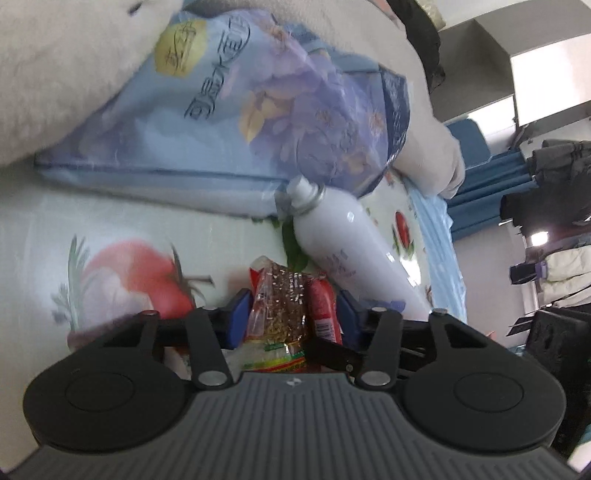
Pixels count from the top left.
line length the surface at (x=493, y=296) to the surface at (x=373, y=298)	239.6 centimeters.
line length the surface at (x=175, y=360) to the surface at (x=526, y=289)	253.6 centimeters.
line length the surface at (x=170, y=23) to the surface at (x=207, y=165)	8.2 centimeters.
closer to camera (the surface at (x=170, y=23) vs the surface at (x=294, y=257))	The surface at (x=170, y=23).
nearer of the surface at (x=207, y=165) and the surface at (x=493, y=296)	The surface at (x=207, y=165).
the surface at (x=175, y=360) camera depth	12.0 centimeters.
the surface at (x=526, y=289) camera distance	166.0 centimeters.
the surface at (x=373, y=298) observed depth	23.0 centimeters.
